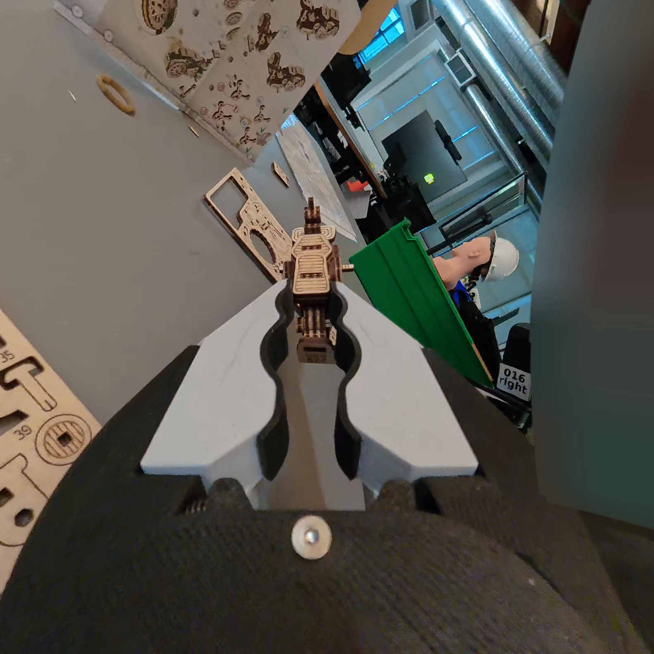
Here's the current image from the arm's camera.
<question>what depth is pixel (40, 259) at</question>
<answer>4.4 inches, roughly.</answer>
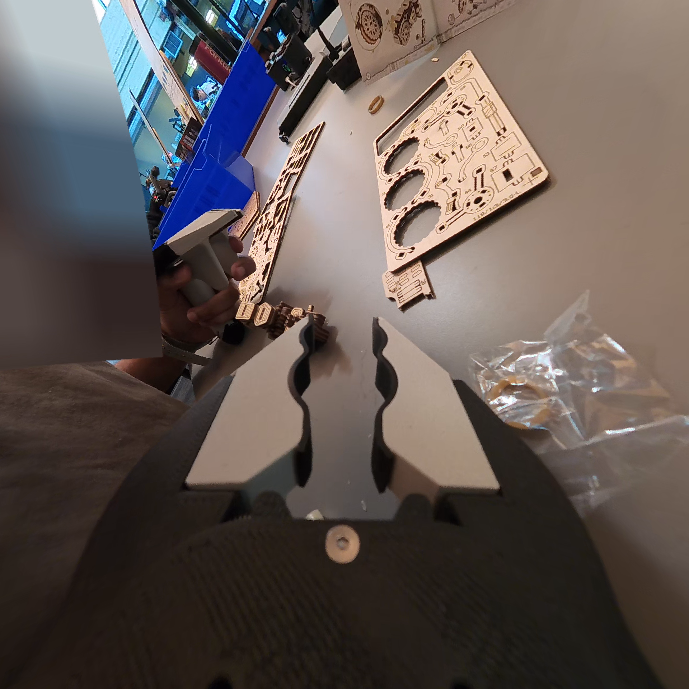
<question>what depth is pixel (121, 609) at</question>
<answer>1.7 inches, roughly.</answer>
